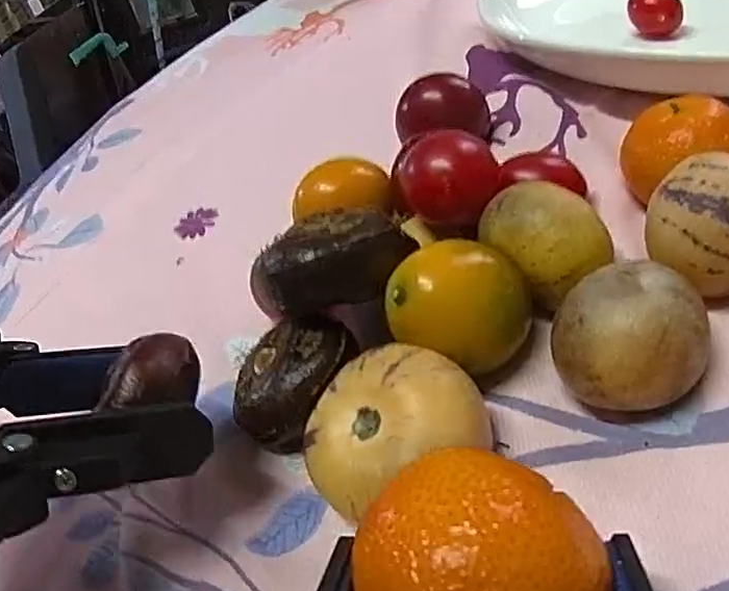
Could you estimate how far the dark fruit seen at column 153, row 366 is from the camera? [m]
0.157 m, roughly.
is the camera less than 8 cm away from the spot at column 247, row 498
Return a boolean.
False
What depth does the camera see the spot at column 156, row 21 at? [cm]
That's 158.0 cm.
